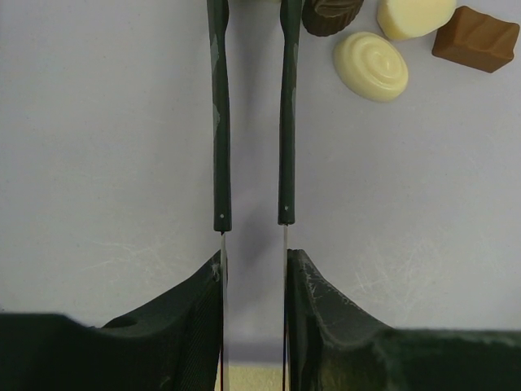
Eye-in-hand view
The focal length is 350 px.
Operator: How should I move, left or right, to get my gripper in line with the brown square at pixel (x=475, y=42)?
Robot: Right
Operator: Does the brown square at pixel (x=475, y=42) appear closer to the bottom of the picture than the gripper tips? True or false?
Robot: False
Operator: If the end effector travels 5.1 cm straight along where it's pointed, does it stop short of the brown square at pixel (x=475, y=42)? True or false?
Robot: True
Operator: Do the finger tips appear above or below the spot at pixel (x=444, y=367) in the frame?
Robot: Above
